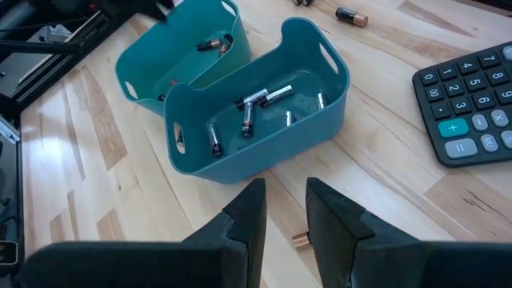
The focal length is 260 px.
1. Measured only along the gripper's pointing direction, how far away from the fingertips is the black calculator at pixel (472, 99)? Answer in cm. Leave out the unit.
15.2
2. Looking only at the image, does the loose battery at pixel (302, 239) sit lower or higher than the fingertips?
lower
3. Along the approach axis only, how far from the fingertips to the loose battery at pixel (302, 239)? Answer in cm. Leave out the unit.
11.5
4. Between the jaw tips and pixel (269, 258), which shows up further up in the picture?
the jaw tips
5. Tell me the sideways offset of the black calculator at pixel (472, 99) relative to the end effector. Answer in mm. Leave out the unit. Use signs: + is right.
+194
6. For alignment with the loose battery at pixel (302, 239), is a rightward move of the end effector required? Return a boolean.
true
